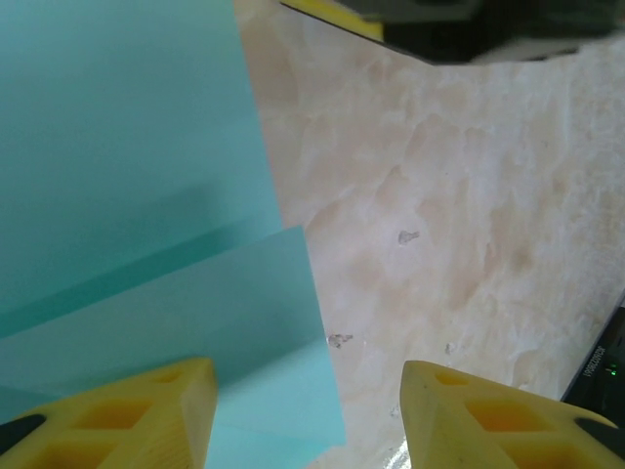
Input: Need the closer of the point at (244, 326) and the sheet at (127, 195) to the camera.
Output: sheet at (127, 195)
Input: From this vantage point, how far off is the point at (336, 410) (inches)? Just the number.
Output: 5.8
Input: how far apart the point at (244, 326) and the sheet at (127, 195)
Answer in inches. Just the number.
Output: 2.0
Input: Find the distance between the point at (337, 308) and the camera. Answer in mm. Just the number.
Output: 143
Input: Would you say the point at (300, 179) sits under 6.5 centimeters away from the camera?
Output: no
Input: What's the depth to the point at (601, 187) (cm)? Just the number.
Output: 32.6
